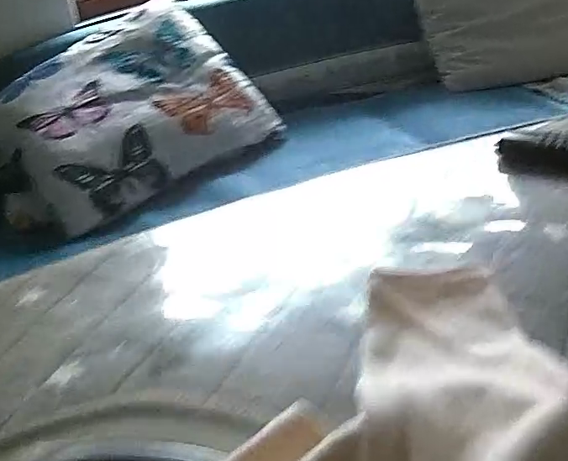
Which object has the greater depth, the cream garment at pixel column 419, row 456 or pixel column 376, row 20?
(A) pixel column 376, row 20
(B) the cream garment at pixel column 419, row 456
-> A
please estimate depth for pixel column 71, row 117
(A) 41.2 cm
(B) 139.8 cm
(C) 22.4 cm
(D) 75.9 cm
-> B
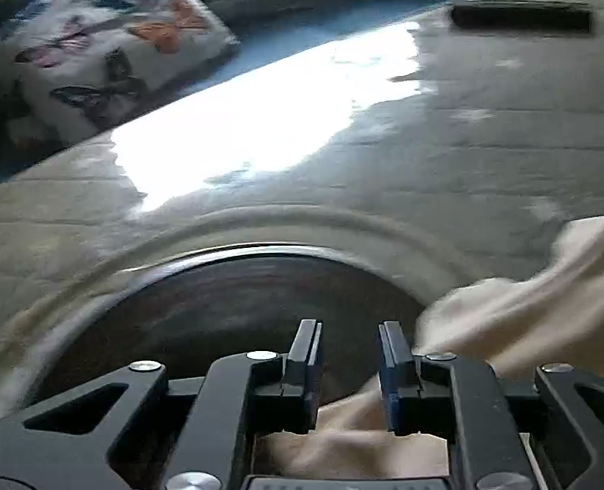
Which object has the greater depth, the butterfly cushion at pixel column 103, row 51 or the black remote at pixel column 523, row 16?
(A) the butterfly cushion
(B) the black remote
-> A
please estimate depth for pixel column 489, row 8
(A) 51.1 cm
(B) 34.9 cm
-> A
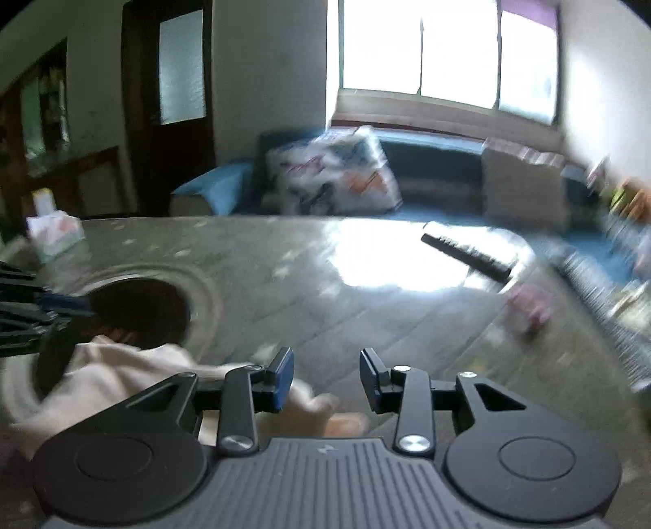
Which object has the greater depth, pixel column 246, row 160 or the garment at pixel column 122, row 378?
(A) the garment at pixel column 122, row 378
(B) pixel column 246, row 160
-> B
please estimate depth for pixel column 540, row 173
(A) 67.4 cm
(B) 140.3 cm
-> B
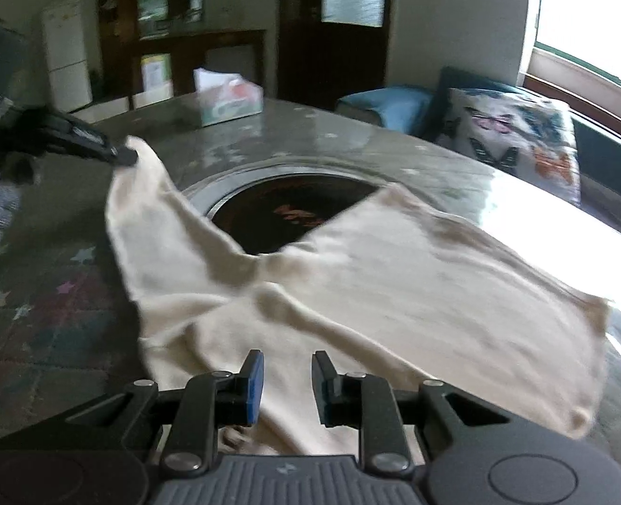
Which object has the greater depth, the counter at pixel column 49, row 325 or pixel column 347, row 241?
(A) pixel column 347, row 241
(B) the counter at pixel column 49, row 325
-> A
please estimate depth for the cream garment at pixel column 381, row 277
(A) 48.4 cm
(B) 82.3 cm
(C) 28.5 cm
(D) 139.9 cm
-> C
